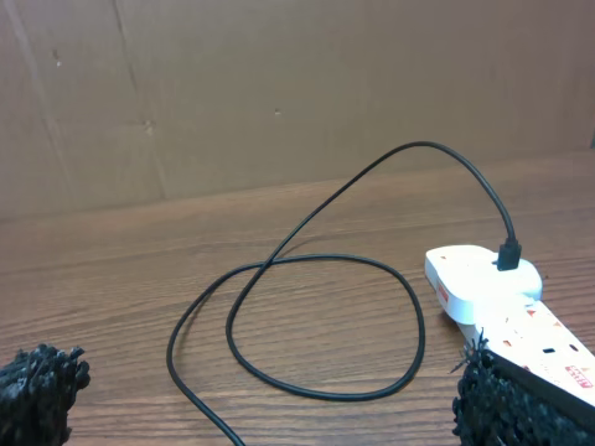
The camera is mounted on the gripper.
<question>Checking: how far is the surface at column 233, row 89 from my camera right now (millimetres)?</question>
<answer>The depth is 568 millimetres.</answer>
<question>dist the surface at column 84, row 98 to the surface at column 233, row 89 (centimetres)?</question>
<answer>21.6 centimetres or so.</answer>
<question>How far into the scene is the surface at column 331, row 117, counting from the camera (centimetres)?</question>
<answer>Close to 59.5 centimetres.</answer>
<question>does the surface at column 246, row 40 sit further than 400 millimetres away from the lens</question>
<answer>Yes</answer>
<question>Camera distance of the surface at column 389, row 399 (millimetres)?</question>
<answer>289 millimetres or so.</answer>
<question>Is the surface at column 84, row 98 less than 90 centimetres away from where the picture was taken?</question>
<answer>Yes</answer>
